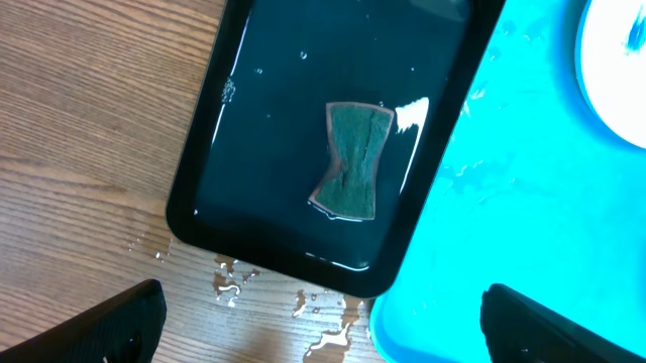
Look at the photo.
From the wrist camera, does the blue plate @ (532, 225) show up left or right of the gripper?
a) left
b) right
b
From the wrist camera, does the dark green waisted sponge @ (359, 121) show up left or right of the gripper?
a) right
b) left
a
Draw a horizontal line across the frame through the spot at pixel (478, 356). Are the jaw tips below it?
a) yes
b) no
b
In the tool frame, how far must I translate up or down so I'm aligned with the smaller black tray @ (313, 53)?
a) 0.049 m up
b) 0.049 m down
a
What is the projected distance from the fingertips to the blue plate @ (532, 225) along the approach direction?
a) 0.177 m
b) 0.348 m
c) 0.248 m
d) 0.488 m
a
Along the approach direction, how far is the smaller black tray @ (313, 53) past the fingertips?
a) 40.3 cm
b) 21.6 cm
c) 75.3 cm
b
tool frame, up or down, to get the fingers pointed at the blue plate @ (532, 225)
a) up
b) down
b
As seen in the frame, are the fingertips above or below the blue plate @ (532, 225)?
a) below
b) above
a
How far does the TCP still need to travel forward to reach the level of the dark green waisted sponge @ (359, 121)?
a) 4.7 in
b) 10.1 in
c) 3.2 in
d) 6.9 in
d
